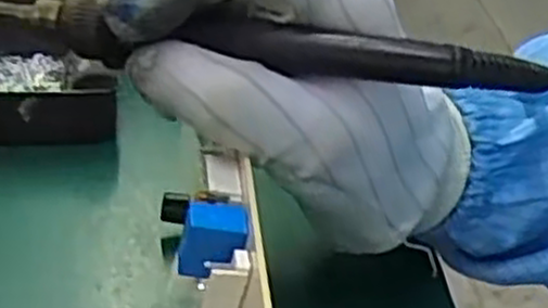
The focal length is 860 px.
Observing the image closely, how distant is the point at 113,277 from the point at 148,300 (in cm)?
1.7

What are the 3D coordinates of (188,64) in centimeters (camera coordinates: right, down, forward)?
(-2.4, -2.5, 24.0)

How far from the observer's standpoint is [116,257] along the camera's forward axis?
32.3 cm

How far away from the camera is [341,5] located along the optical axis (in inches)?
9.68

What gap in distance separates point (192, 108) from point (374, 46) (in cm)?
5.4

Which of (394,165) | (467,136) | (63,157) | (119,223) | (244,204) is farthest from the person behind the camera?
(63,157)

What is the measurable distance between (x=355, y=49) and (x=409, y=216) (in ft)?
0.220

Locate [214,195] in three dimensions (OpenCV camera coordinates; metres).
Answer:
(-0.016, 0.011, 0.234)

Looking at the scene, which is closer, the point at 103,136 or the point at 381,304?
the point at 381,304

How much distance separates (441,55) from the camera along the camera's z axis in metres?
0.240

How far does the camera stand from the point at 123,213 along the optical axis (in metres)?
0.344

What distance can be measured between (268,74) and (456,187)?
9.3 cm

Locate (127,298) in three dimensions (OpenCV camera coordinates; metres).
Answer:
(-0.052, 0.052, 0.308)

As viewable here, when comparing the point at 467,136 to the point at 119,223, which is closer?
the point at 467,136

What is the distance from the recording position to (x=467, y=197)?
30.2 centimetres

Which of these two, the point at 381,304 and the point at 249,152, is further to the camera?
the point at 381,304

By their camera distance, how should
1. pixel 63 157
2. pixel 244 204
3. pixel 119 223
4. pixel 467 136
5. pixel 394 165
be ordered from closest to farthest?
pixel 244 204 < pixel 394 165 < pixel 467 136 < pixel 119 223 < pixel 63 157

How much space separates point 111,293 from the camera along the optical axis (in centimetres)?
30.8

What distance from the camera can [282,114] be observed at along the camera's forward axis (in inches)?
9.48

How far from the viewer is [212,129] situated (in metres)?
0.241

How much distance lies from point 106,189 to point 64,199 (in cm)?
1.8

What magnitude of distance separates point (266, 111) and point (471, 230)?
0.113m

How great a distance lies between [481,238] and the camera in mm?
317
